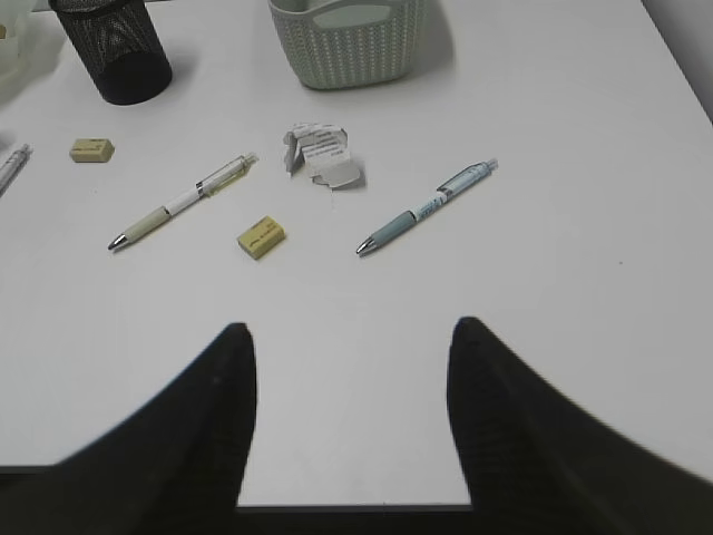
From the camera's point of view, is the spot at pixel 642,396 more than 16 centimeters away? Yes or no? Yes.
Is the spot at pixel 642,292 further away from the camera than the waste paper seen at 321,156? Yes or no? No.
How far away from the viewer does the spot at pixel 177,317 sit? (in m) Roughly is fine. 0.39 meters.
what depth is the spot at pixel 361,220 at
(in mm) 434 millimeters.
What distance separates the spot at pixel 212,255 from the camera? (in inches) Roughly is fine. 17 inches.
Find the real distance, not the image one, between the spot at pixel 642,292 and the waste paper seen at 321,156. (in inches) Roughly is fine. 10 inches.
